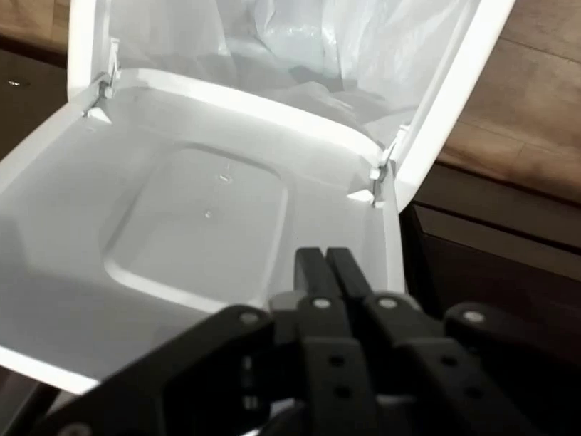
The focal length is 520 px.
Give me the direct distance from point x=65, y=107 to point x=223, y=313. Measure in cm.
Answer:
33.6 centimeters
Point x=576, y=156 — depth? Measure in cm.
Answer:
102.4 centimeters
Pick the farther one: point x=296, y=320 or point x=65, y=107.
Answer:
Point x=65, y=107
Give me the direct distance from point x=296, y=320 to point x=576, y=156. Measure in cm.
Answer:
104.7 centimeters
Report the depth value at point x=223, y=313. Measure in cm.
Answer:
12.1 centimeters
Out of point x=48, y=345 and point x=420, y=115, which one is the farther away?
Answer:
Point x=420, y=115
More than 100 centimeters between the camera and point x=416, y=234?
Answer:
No
